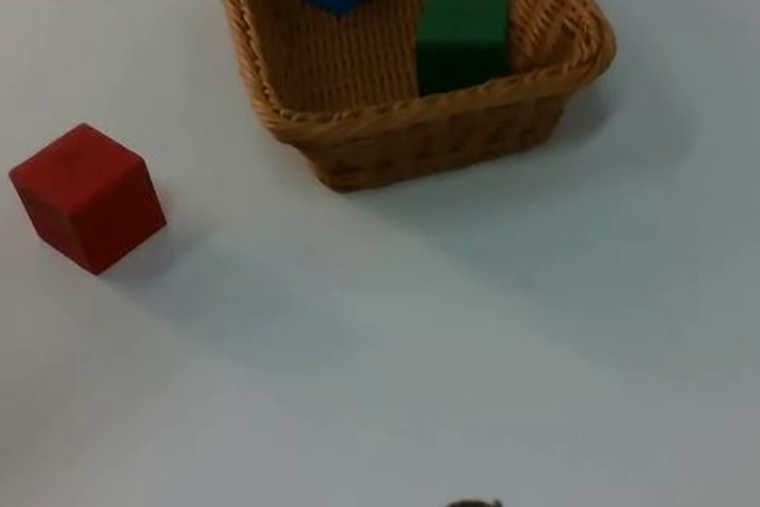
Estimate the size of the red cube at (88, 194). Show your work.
Actual size ≈ 6.6 cm
Opposite edges: (54, 143), (127, 252)
Apparent size = √((127 - 54)² + (252 - 143)²) = 131 px
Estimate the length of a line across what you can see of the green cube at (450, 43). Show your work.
Actual size ≈ 4.9 cm
Opposite edges: (416, 43), (507, 43)
Apparent size = 507 - 416 = 91 px
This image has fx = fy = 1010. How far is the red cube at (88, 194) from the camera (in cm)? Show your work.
Distance from the camera = focal length × actual size / apparent size = 1010 × 6.6 / 131 = 50.9 cm
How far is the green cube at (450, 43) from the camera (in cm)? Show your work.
Distance from the camera = focal length × actual size / apparent size = 1010 × 4.9 / 91 = 54.4 cm
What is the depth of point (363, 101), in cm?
59.6
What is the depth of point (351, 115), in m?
0.504
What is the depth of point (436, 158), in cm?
55.4
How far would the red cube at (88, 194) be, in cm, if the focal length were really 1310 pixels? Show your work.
Distance from the camera = focal length × actual size / apparent size = 1310 × 6.6 / 131 = 66.0 cm
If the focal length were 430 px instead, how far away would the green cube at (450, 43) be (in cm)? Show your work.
Distance from the camera = focal length × actual size / apparent size = 430 × 4.9 / 91 = 23.2 cm
